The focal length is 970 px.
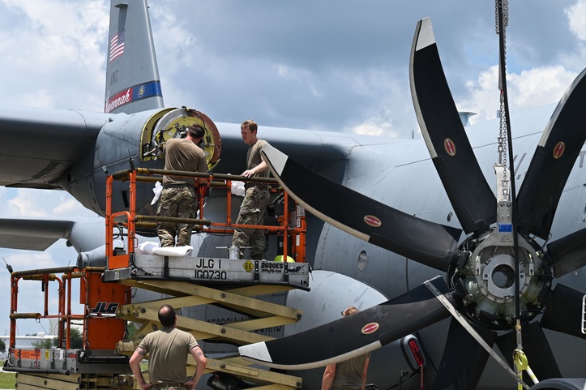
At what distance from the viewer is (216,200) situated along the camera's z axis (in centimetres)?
1388

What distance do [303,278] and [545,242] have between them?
338 centimetres

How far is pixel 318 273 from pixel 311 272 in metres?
0.12

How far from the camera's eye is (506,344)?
7.72m

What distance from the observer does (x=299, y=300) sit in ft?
36.4

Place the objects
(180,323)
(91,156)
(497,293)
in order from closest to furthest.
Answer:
(497,293) → (180,323) → (91,156)

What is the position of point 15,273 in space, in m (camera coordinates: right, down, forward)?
(-3.71, 1.05, 13.11)

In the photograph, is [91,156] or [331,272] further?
[91,156]

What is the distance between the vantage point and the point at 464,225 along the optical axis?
25.0ft

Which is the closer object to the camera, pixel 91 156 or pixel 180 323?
pixel 180 323

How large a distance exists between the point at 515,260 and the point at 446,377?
121cm

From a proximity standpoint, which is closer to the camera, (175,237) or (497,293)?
(497,293)

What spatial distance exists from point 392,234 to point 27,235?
42.0 ft

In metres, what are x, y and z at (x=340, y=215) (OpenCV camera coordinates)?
(0.39, 0.16, 7.83)

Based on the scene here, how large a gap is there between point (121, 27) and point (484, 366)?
12.4 m

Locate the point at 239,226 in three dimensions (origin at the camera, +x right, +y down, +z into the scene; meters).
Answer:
(-0.57, 0.34, 10.37)

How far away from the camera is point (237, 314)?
1266cm

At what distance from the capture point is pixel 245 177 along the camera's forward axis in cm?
1024

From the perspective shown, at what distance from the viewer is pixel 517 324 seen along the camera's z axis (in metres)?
6.58

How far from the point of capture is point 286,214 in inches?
421

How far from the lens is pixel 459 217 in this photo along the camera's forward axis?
7645 mm

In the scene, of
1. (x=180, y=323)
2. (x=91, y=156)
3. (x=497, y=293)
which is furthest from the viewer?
(x=91, y=156)

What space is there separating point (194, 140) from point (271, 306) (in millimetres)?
1952
